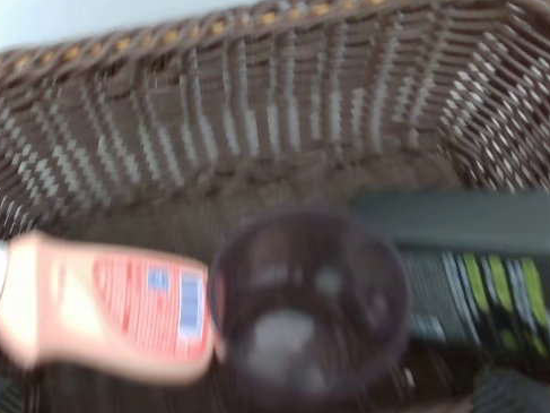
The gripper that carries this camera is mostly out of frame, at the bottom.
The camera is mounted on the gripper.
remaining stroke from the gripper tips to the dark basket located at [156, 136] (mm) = 214
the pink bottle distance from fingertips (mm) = 159
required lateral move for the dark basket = left
